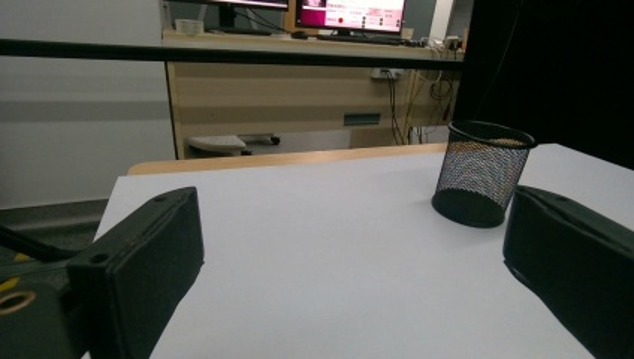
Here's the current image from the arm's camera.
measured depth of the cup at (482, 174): 13.2 inches
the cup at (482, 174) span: 4.9 inches
